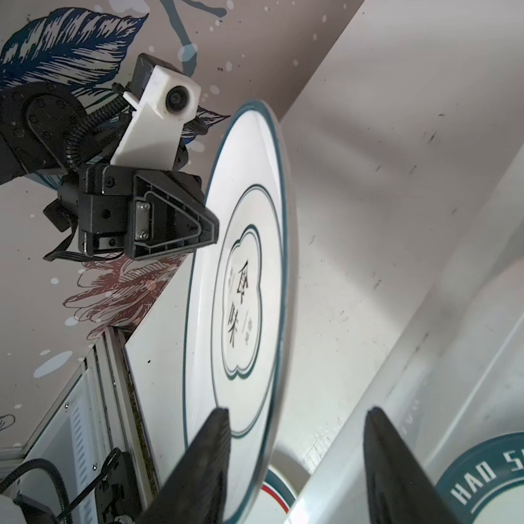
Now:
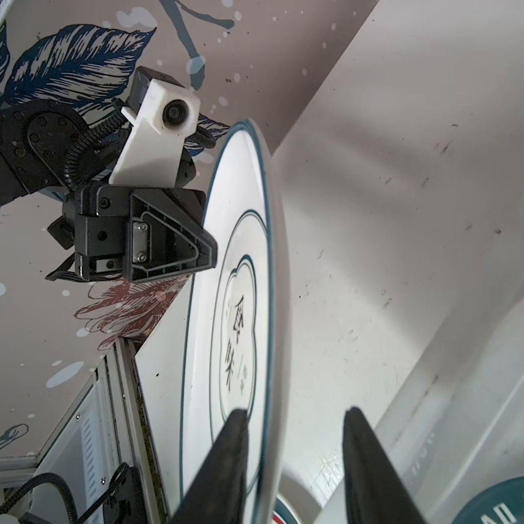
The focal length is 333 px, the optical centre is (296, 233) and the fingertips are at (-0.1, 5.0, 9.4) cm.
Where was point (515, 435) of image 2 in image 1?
[496, 400]
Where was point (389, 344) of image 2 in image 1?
[378, 323]
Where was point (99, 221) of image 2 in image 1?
[103, 200]
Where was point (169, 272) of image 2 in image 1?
[171, 249]
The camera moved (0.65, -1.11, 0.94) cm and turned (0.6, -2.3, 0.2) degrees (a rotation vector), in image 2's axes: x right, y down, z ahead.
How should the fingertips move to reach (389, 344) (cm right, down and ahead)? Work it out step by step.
Same point in image 1: (378, 323)
Lens distortion: small, but non-square pixels can throw off triangulation
Estimated depth: about 29.5 cm
Right of the camera: about 8.3 cm
Down from the camera: about 9.2 cm
Offset = (right, down, depth) - fingertips = (8.3, 9.2, 29.5) - (-0.1, 5.0, 9.4) = (8.4, 4.2, 20.1) cm
Between the fingers? no
